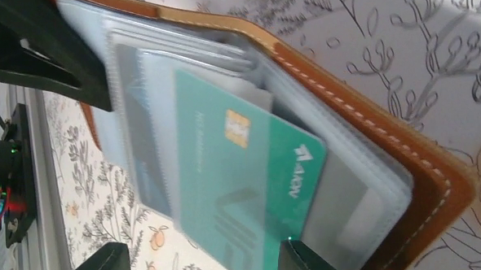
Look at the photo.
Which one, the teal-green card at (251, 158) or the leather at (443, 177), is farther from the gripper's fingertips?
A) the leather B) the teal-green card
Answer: A
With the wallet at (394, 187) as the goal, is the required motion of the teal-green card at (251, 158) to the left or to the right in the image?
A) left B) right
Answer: B
